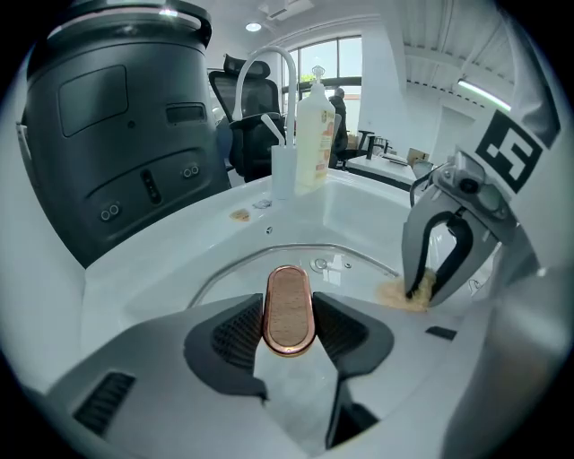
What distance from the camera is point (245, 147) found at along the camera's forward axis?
0.53 m

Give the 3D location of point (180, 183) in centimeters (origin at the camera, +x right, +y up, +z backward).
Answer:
(-29.3, 12.5, -30.6)

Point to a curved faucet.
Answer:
(291, 97)

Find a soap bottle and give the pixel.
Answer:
(314,134)

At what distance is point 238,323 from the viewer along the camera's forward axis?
0.07 metres

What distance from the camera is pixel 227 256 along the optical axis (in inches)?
8.48

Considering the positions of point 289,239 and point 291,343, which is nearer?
point 291,343

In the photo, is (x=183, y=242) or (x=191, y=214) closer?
(x=183, y=242)

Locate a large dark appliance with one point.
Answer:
(108,134)

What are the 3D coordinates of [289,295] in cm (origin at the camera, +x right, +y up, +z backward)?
(0.2, -5.7, -10.8)

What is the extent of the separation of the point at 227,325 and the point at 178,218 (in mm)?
236

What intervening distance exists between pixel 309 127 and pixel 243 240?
289 mm

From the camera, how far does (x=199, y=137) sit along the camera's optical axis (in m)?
0.31

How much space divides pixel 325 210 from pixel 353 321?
0.41 metres

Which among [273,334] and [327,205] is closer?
[273,334]

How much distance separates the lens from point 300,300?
0.343 ft

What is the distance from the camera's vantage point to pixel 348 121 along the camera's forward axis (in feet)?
11.22

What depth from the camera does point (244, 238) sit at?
235 millimetres

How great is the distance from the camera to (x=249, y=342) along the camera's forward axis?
0.272 feet

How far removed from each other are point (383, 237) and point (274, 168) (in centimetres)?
35.5
